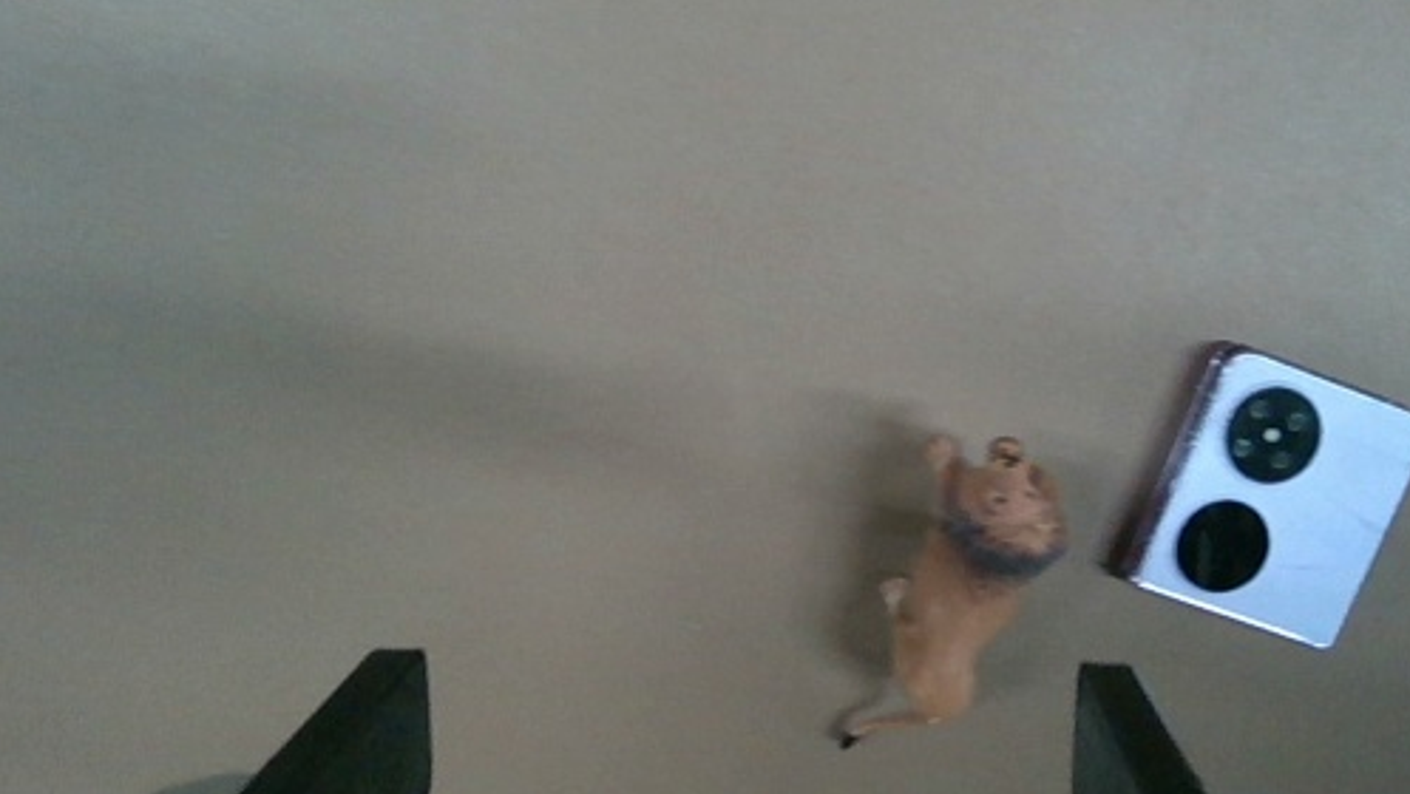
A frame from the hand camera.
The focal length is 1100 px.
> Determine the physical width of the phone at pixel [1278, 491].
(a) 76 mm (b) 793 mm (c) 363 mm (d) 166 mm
a
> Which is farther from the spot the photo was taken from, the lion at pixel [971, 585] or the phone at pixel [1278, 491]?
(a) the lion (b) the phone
b
